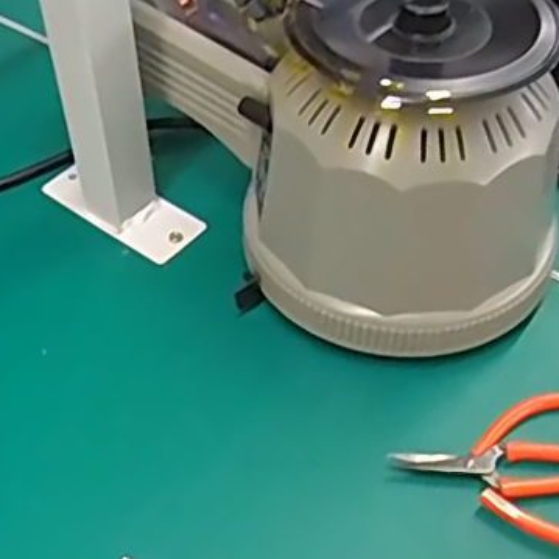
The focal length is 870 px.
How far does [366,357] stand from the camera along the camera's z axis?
1.401ft

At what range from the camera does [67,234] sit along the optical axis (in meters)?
0.501

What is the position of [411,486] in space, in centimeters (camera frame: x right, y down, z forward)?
(5.8, 9.1, 38.7)

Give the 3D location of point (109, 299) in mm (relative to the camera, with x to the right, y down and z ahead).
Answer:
(-91, 11, 467)

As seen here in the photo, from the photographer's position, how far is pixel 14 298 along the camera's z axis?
46.8cm

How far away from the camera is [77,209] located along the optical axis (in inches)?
20.05

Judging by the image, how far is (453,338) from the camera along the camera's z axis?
41.8 cm

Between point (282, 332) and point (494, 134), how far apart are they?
14.7cm

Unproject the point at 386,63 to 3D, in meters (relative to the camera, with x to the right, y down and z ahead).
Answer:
(0.045, -0.092, 0.368)

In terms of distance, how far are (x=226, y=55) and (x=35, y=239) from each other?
15.6cm

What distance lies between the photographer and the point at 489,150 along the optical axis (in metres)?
0.366

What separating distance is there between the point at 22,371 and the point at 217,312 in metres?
0.102

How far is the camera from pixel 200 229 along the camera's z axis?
1.624 feet

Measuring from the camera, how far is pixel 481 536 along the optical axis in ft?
1.225

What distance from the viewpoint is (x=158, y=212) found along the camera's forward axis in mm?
503
